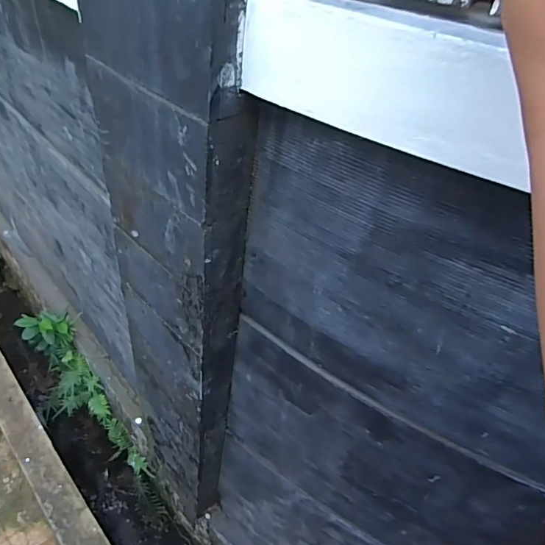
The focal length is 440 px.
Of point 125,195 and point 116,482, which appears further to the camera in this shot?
point 116,482

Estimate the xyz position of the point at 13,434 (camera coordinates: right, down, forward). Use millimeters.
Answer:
(-964, 601, 1482)

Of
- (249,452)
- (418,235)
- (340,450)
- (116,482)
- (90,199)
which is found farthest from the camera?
(116,482)

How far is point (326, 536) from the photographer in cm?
109.9

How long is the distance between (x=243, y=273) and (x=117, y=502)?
158.8 centimetres

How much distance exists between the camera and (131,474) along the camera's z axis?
1.861 m

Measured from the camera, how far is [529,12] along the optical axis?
0.858 feet

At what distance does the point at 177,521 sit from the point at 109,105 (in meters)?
1.640

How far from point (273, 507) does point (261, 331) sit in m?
0.635

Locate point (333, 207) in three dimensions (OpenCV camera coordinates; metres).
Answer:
(0.075, -0.080, 0.602)

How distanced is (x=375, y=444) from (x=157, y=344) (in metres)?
0.518

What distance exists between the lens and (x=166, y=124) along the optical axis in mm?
619

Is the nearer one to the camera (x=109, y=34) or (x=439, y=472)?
(x=109, y=34)

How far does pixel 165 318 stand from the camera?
88.7cm

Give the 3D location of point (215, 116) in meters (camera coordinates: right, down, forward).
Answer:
(-0.072, -0.187, 0.563)

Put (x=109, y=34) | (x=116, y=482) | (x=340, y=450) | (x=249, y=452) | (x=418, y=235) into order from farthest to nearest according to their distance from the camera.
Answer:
(x=116, y=482) → (x=249, y=452) → (x=340, y=450) → (x=109, y=34) → (x=418, y=235)

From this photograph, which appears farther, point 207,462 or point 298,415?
point 207,462

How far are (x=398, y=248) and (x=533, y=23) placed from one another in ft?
1.077

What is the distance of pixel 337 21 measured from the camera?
0.463 meters

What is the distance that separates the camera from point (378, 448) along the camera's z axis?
2.586 feet

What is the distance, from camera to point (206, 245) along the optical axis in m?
0.673

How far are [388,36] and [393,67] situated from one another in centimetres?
2.6

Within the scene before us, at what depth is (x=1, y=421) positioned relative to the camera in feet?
4.907
